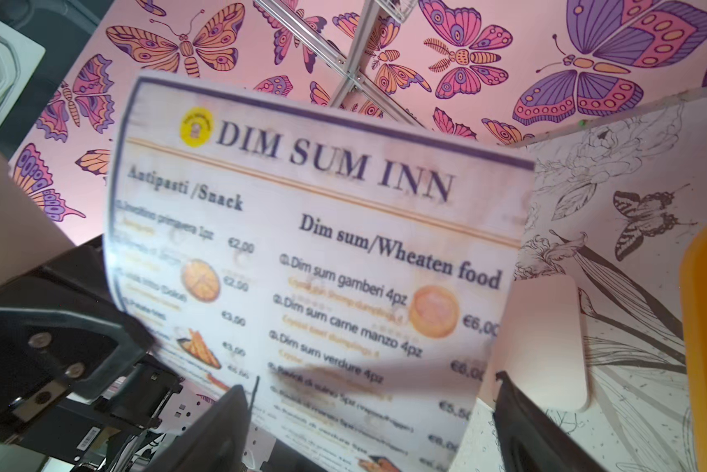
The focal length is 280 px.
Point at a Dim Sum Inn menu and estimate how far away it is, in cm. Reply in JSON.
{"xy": [312, 236], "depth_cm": 8.2}
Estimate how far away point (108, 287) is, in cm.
13.0
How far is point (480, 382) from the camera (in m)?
0.077
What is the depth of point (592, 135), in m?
0.436
